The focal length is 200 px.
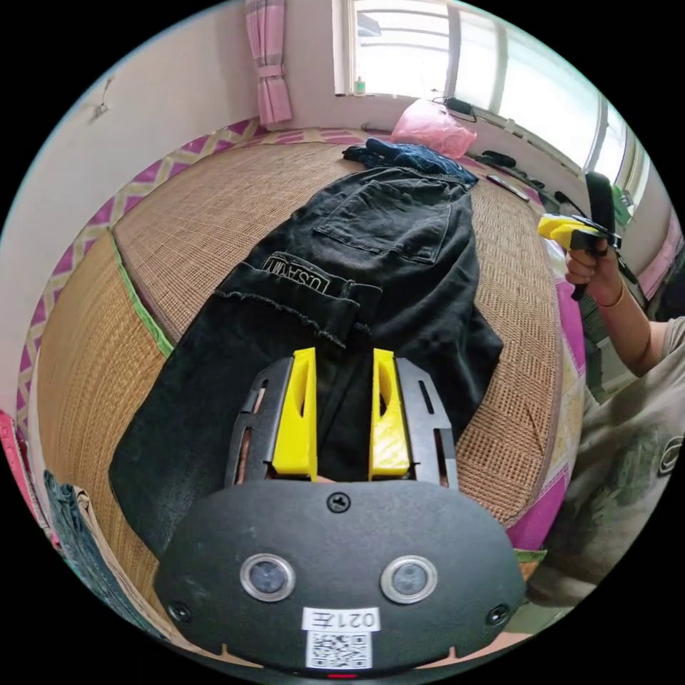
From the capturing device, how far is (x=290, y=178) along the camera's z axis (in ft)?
1.178

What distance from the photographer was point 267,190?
33.0cm
